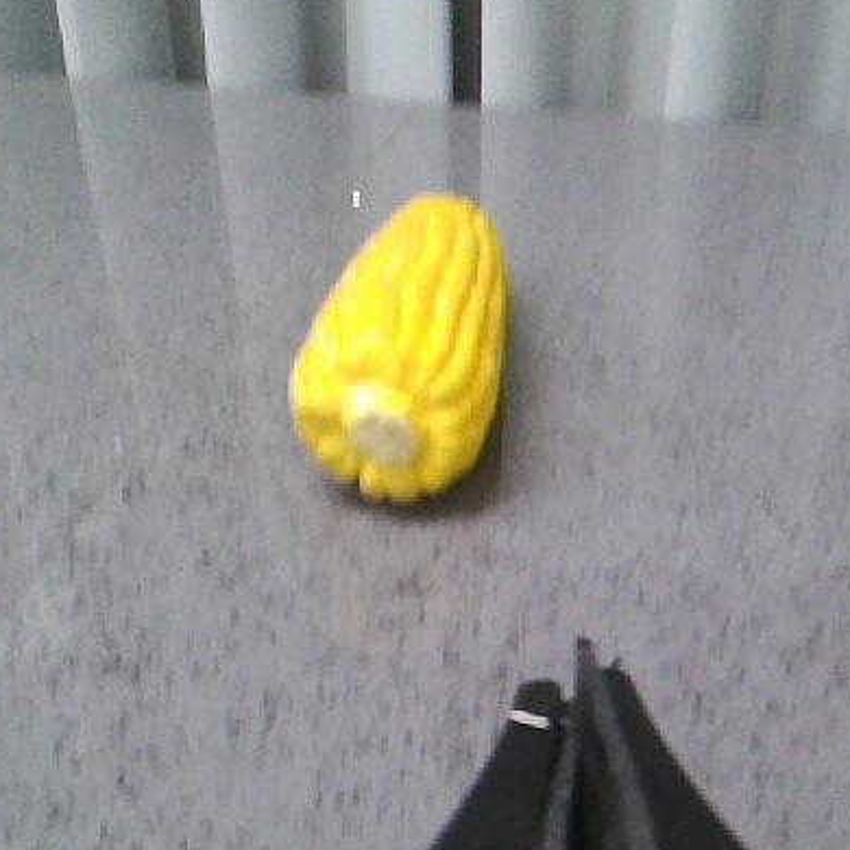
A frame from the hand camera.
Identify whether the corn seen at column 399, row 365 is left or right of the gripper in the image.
For the corn seen at column 399, row 365, it's left.
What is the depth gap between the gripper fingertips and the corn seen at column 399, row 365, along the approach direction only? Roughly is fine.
15 cm or so.
